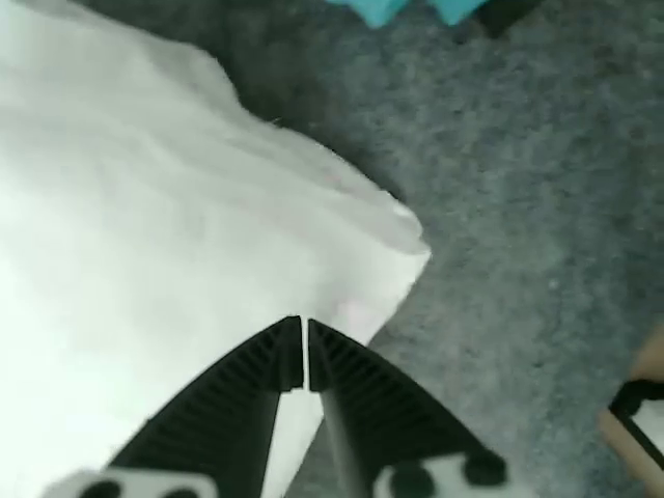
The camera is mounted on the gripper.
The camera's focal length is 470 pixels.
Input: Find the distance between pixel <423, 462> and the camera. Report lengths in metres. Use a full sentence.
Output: From where the picture was taken, pixel <423, 462> is about 0.080 metres away.
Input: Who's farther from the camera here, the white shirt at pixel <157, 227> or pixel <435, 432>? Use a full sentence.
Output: Measured from the camera, the farther of the white shirt at pixel <157, 227> and pixel <435, 432> is the white shirt at pixel <157, 227>.
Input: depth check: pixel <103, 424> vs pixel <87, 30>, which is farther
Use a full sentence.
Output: Between pixel <103, 424> and pixel <87, 30>, the object deeper in the scene is pixel <103, 424>.
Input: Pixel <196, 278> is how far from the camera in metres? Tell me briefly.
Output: In camera coordinates, pixel <196, 278> has a depth of 0.155 metres.
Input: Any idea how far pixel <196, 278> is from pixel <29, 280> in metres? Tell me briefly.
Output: From pixel <196, 278> to pixel <29, 280> it is 0.060 metres.
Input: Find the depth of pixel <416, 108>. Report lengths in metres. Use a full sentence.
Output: Relative to the camera, pixel <416, 108> sits at a depth of 0.147 metres.
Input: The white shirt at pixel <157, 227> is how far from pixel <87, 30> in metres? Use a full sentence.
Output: Between pixel <87, 30> and the white shirt at pixel <157, 227>, the distance is 0.060 metres.
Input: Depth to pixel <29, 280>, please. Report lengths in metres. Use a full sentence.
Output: Seen from the camera, pixel <29, 280> lies at a depth of 0.162 metres.
